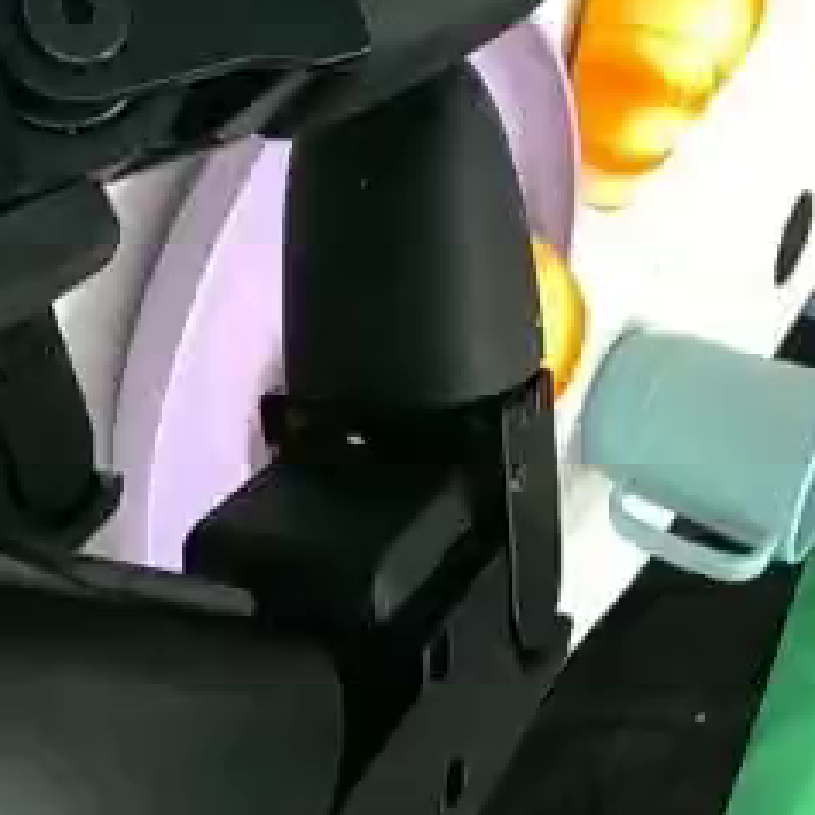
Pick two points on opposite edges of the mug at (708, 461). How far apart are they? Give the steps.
Actual size ≈ 9.1 cm
Edge pixels: (681, 566), (737, 353)
Size in pixels = sqrt((737 - 681)^2 + (566 - 353)^2) = 220 px
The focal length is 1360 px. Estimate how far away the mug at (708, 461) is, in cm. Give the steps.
Distance from the camera = focal length * actual size / size in pixels = 1360 * 9.1 / 220 = 56.3 cm
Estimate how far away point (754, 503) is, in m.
0.525
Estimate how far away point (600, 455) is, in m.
0.561
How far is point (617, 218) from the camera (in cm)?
51.7
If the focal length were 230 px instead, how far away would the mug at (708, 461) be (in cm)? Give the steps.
Distance from the camera = focal length * actual size / size in pixels = 230 * 9.1 / 220 = 9.5 cm
